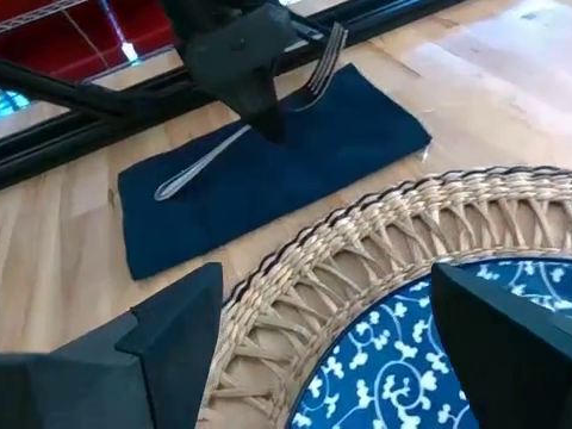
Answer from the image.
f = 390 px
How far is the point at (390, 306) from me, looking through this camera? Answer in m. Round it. 0.20 meters
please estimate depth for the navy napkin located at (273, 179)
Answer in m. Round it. 0.30 meters
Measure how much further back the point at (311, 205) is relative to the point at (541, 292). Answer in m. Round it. 0.09 meters
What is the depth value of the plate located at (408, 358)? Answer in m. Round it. 0.18 meters
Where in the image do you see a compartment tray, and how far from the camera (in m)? Compartment tray not visible
